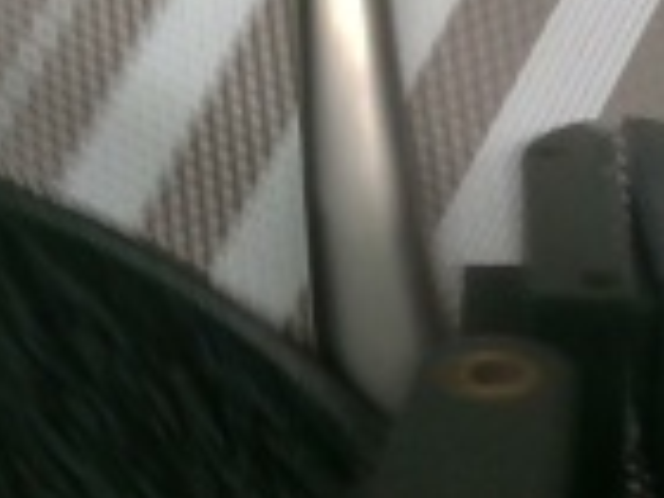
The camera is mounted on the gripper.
Check: the point at (125,239) nearer than 50 millimeters to camera? Yes or no?

No

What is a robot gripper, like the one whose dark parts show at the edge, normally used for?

grasping and holding objects

Depth of the point at (220,168) from the viewer? [millimeters]

Approx. 134 millimeters

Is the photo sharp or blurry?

The photo is blurry, with soft edges and little fine detail.

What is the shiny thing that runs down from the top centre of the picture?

It is a smooth, silvery, rod-like metal object.

Where along the depth axis is the thin metal rod @ (353,30), counting from the camera? [millimeters]

Approx. 128 millimeters

